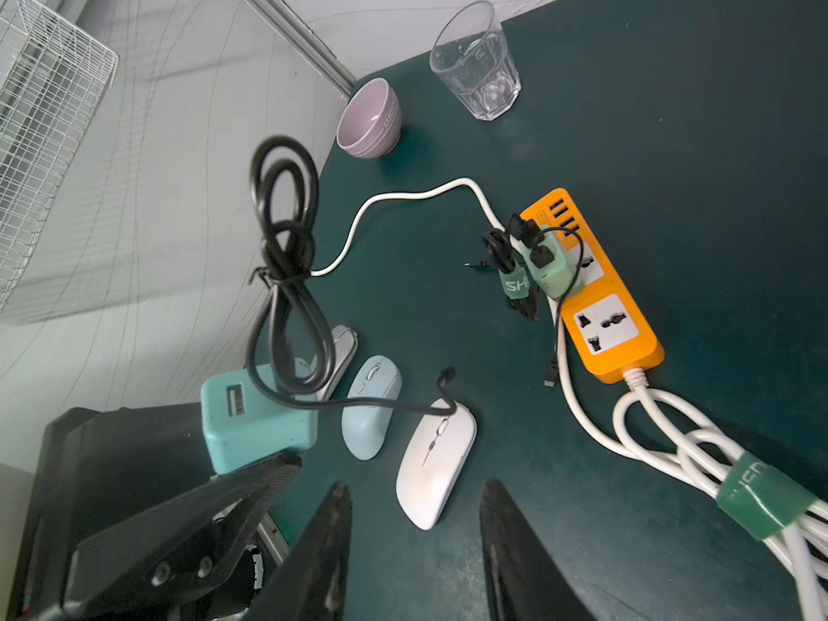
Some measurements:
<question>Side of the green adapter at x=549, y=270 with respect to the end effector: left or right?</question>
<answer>right</answer>
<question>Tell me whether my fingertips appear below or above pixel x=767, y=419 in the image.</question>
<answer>below</answer>
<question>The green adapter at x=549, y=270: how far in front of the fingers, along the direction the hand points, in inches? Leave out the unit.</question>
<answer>6.9</answer>
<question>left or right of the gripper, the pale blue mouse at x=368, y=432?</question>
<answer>left</answer>
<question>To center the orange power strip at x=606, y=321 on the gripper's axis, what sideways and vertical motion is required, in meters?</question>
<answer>right by 0.146, down by 0.041</answer>
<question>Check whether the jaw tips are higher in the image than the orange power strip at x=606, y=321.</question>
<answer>no</answer>
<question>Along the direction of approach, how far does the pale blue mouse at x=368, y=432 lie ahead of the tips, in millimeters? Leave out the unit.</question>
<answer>222</answer>
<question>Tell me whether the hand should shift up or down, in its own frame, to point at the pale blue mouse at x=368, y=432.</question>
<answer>down</answer>
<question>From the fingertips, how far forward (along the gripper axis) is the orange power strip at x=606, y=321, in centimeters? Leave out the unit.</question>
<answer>16.7</answer>
